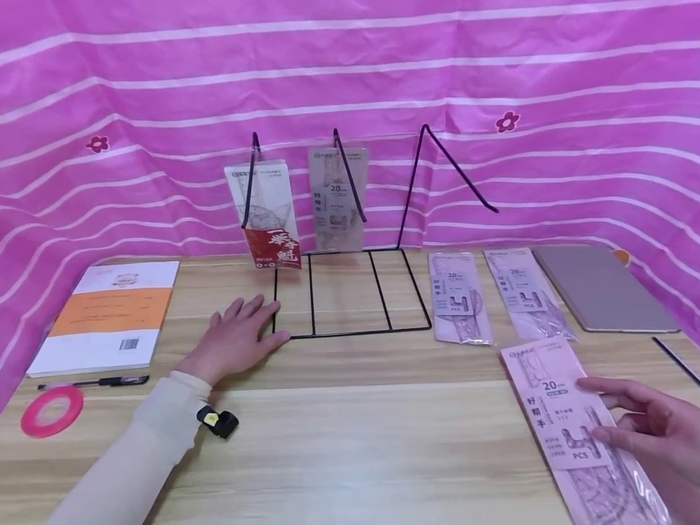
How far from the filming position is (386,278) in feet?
2.09

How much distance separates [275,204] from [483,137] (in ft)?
1.03

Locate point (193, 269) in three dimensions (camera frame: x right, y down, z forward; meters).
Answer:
(-0.300, 0.014, 0.631)

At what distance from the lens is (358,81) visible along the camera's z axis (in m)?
0.44

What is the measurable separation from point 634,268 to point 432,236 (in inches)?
14.84

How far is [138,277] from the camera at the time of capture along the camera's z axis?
59.0cm

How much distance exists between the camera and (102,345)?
481 millimetres

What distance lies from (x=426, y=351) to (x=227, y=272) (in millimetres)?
384

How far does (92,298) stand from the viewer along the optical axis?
0.54m

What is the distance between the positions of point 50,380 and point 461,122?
0.70m

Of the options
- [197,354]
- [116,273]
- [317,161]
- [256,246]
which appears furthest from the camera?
[116,273]

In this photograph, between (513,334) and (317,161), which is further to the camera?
(513,334)

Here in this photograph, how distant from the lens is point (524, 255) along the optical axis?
68.2 centimetres

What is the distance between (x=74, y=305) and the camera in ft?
1.76

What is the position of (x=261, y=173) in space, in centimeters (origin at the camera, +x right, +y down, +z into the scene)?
(-11.6, -12.9, 43.5)

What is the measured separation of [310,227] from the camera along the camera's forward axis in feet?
1.97

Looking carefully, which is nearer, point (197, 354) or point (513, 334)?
point (197, 354)

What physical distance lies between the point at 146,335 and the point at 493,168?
0.64 m

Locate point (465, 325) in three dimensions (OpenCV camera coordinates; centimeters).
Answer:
(18.3, 11.1, 55.6)

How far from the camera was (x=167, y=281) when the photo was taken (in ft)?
1.93

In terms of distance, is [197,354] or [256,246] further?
[256,246]

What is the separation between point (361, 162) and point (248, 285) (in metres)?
0.31

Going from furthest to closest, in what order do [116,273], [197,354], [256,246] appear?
1. [116,273]
2. [256,246]
3. [197,354]
